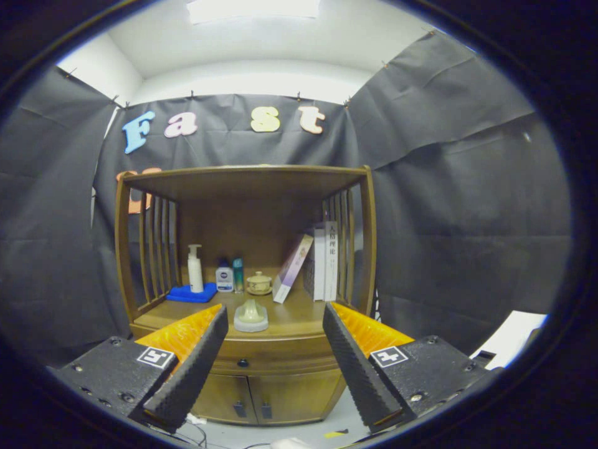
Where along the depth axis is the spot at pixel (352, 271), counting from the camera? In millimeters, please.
477 millimeters
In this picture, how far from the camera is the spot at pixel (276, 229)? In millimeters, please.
706 millimeters
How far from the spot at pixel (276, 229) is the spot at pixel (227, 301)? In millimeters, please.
328 millimeters
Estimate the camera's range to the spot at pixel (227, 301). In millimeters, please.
545 millimeters
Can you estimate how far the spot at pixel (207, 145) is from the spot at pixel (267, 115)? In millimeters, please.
494 millimeters
